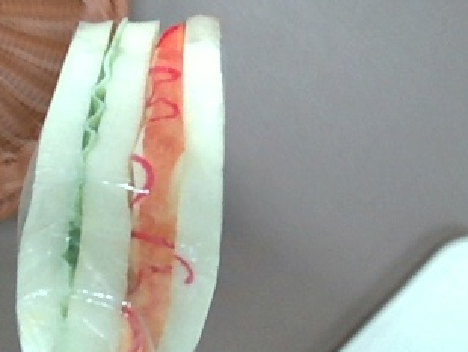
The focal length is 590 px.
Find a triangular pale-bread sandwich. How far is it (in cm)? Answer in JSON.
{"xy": [124, 245], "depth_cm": 14.2}
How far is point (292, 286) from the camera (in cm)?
45.4
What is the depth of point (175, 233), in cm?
14.5
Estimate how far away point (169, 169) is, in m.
0.154
